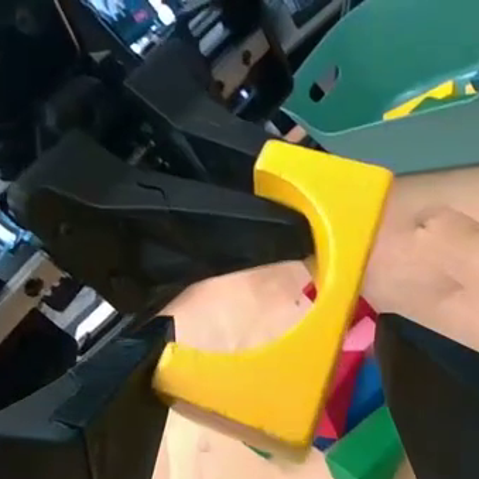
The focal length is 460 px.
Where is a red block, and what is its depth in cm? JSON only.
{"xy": [339, 410], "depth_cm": 29.5}
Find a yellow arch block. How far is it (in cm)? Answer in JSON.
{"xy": [252, 393], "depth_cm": 8.0}
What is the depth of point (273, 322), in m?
0.441
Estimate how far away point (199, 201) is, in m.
0.120
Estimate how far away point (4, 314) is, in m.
0.141
